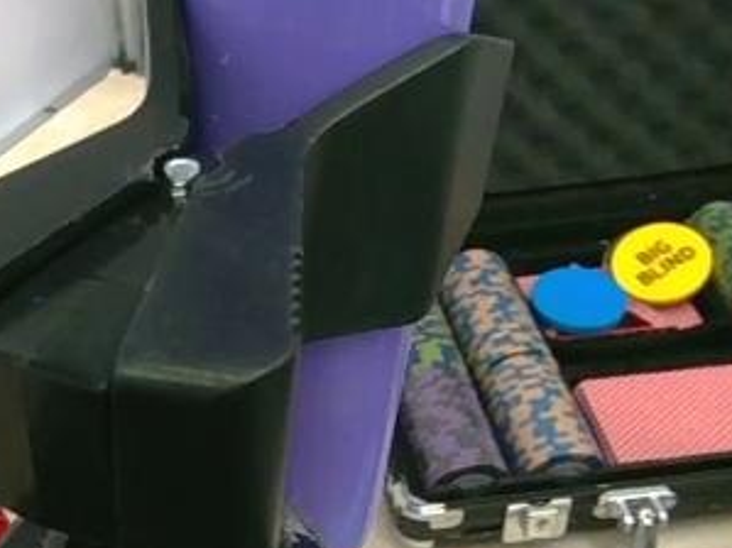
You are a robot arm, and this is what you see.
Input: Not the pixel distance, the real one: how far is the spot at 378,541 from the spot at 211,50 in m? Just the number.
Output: 0.414
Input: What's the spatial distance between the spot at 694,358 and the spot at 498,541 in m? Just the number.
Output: 0.158
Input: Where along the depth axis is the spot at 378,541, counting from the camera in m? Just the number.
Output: 0.500
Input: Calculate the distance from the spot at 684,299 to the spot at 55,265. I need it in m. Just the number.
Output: 0.565
